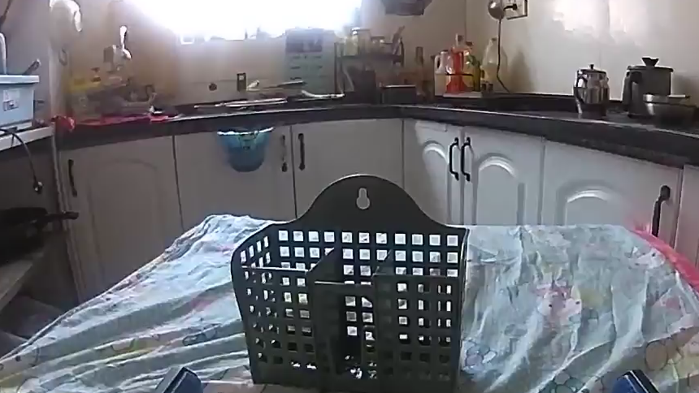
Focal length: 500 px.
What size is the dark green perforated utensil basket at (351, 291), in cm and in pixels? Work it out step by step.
Physical span ≈ 17.5 cm
Edges: (339, 391), (355, 176)
Apparent span = √((355 − 339)² + (391 − 176)²) = 216 px
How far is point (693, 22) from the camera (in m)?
1.154
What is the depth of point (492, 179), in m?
1.306
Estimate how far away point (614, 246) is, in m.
0.703
